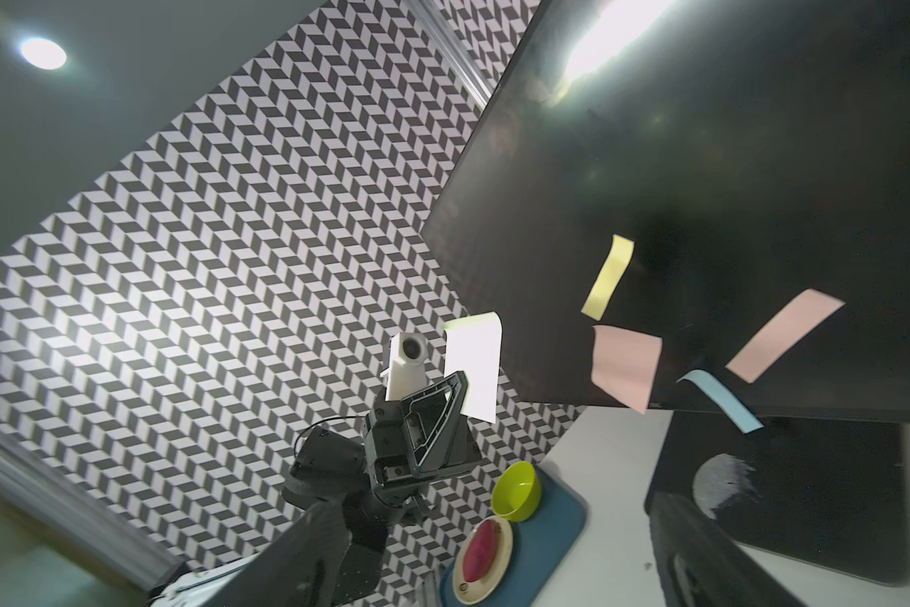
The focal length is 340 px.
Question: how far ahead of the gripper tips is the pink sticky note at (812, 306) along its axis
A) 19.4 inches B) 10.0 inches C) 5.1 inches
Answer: C

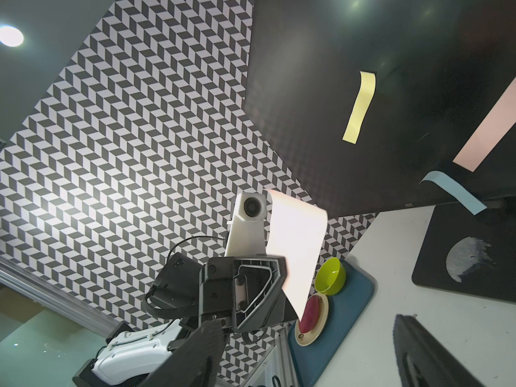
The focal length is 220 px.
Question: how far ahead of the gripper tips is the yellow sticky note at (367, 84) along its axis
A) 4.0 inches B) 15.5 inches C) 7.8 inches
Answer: C

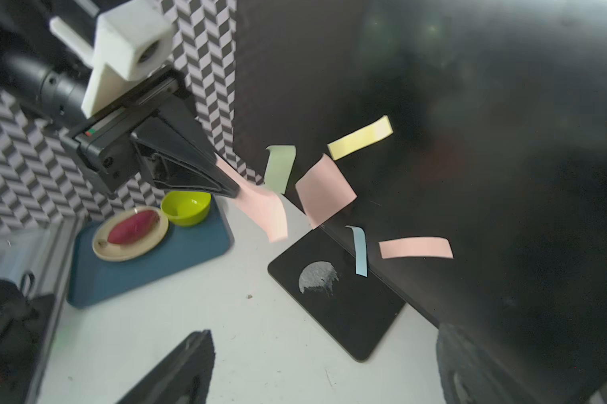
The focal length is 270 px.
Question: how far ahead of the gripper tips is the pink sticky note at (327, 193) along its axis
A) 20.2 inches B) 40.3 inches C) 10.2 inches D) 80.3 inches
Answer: C

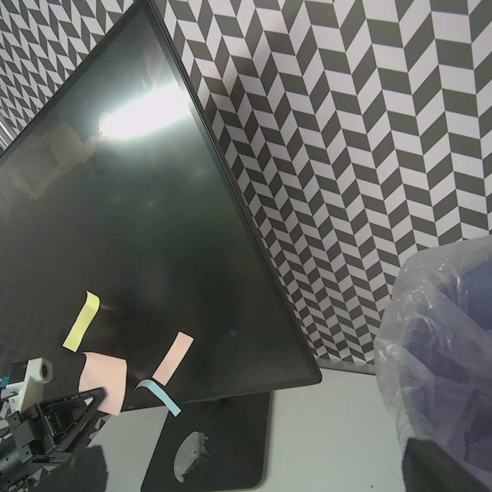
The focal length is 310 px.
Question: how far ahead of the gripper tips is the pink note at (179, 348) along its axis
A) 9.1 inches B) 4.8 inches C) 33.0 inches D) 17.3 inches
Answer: A

